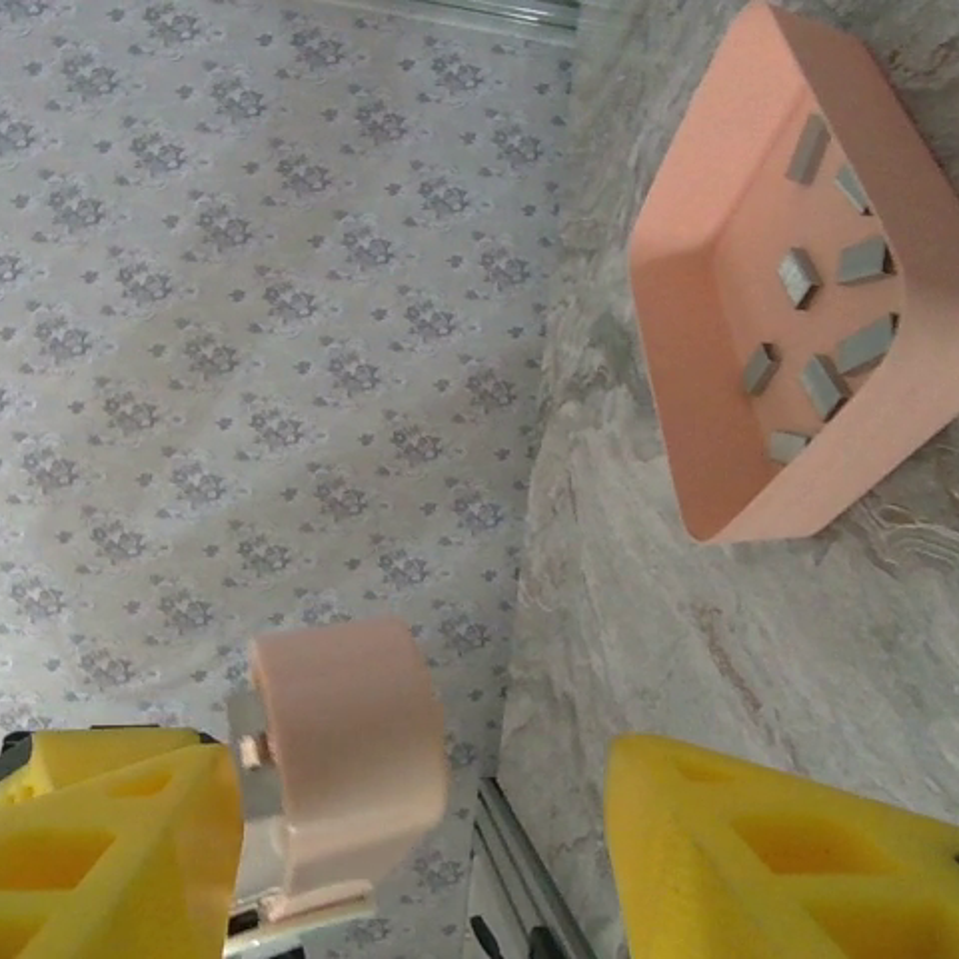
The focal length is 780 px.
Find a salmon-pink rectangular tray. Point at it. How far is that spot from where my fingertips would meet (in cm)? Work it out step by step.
Where the fingertips would meet: at (423, 775), depth ≈ 9.3 cm
Salmon-pink rectangular tray: at (720, 218), depth ≈ 37.4 cm
Forward = object depth - fingertip depth = 37.4 - 9.3 = 28.1 cm
Right of the fingertips ≈ 14.6 cm
Down from the fingertips ≈ -16.1 cm
Total distance = √(forward² + right² + down²) = √(28.1² + 14.6² + (-16.1)²) = 35.5 cm
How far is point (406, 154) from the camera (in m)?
0.72
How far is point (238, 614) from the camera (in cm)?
71.5
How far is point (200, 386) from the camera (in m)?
0.70
